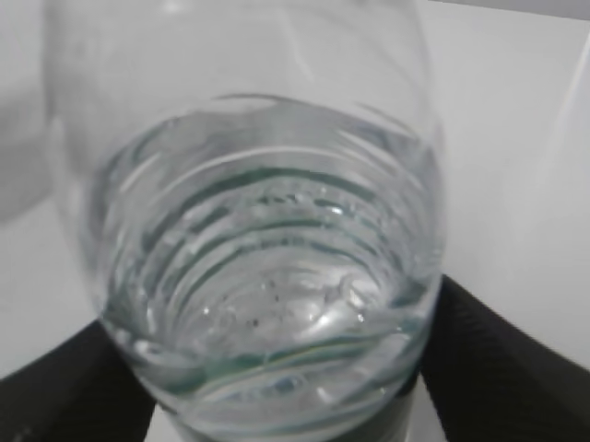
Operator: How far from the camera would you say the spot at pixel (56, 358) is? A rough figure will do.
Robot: ~80 mm
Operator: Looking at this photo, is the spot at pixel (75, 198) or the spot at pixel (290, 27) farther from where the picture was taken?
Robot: The spot at pixel (290, 27)
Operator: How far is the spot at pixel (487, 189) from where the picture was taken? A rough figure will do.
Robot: ~228 mm
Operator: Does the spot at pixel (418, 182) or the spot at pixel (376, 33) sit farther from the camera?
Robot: The spot at pixel (376, 33)
